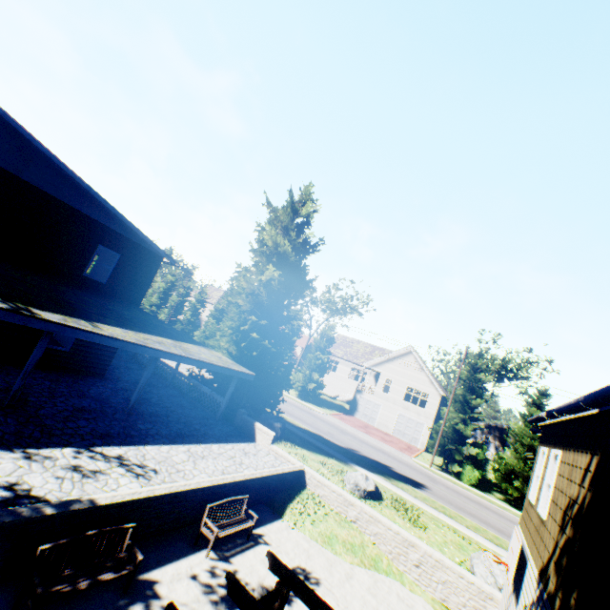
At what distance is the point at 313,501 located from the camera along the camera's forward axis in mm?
12656

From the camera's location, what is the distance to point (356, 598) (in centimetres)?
889

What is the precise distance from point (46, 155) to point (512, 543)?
67.6ft

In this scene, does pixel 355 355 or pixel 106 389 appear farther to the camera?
pixel 355 355

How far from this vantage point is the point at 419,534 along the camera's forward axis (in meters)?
13.0

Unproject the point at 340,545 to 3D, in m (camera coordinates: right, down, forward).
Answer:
(1.29, 8.66, 10.97)

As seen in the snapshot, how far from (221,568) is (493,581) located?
1020 centimetres

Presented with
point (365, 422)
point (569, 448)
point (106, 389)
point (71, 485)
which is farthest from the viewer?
point (365, 422)

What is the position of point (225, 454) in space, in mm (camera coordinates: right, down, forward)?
(-3272, 6132, 12539)

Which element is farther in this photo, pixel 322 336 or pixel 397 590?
pixel 322 336

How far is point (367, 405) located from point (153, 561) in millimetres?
35623

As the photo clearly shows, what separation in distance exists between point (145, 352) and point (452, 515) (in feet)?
58.5

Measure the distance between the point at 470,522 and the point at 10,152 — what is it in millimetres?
27025

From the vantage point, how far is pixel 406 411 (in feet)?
123

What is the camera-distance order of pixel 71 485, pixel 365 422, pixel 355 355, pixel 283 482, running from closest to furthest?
pixel 71 485, pixel 283 482, pixel 365 422, pixel 355 355

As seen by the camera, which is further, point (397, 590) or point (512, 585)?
point (397, 590)

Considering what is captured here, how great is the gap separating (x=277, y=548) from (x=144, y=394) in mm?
10254

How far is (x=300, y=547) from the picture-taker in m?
10.2

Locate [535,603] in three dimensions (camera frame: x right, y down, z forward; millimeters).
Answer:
(4525, 5874, 5996)

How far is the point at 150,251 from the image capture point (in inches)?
636

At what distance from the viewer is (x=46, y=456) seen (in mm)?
7816

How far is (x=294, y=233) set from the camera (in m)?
17.9

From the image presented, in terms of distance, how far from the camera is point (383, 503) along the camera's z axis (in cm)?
1452
